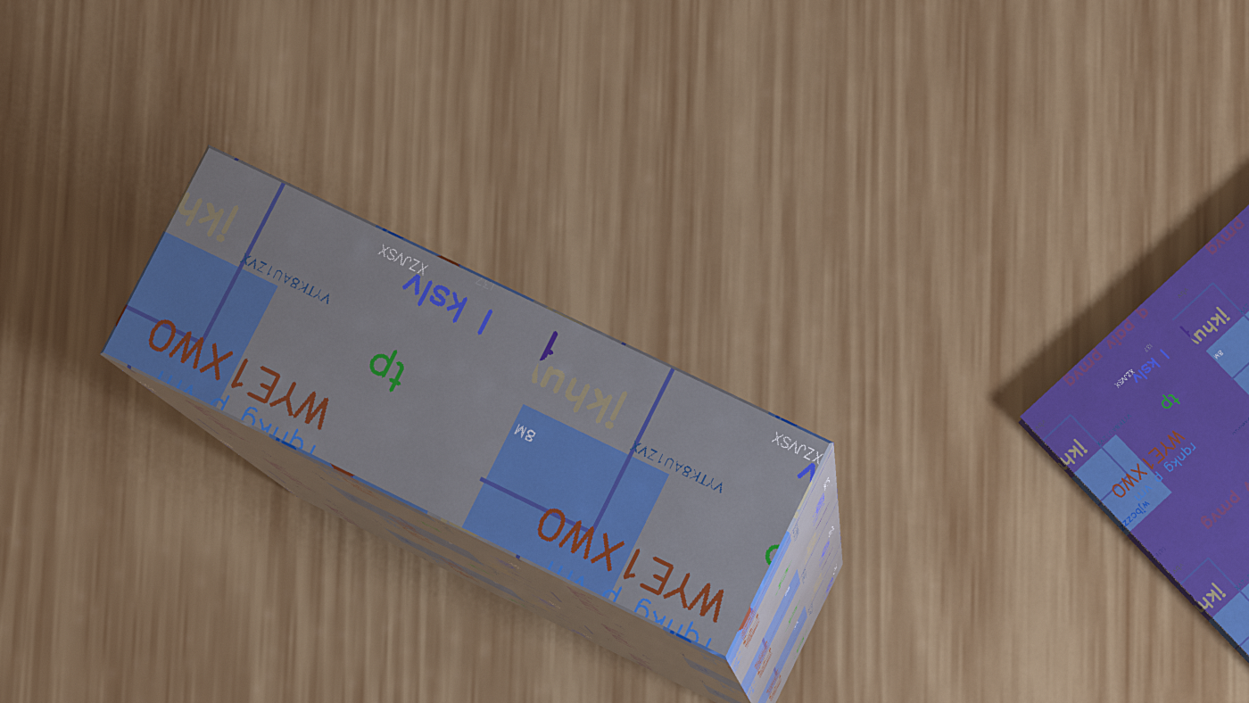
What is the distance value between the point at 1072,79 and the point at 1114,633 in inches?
7.64

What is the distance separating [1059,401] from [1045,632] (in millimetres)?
78

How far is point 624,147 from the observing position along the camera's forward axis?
3.809 ft

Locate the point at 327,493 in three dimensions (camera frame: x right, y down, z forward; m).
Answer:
(-0.090, 0.043, 1.005)

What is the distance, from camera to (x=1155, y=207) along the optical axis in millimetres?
1144

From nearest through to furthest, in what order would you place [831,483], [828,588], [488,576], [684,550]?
1. [684,550]
2. [831,483]
3. [488,576]
4. [828,588]

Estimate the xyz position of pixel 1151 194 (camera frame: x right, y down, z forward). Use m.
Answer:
(0.183, -0.055, 1.145)

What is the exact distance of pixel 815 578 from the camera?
102.2 centimetres

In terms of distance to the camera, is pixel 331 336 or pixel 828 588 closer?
pixel 331 336

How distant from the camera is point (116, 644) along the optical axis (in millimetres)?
1145

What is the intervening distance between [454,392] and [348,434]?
29mm

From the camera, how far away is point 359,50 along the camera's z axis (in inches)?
46.22

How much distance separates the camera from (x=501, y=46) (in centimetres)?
117.0

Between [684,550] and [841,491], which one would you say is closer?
[684,550]

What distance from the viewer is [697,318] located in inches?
45.23

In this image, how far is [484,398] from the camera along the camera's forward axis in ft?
2.77
